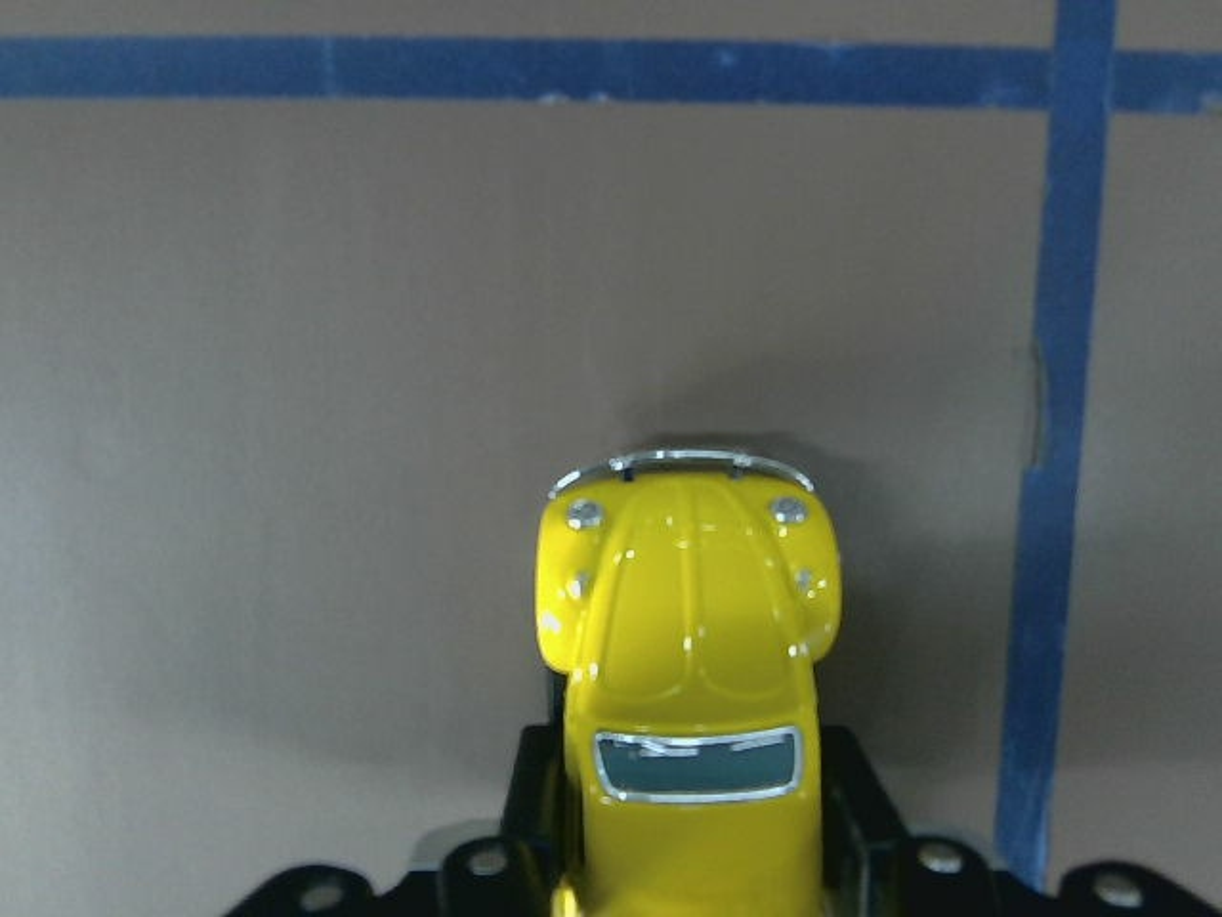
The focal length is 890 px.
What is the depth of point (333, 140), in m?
0.15
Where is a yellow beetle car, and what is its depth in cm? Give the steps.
Position in the image: (690, 581)
Edges: (566, 682), (814, 682)
Apparent size = 814 - 566 = 248 px
Real size ~ 3.6 cm
Distance = focal length * real size / apparent size = 890 * 3.6 / 248 = 12.9 cm
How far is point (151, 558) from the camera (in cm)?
15.6
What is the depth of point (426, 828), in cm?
16.2
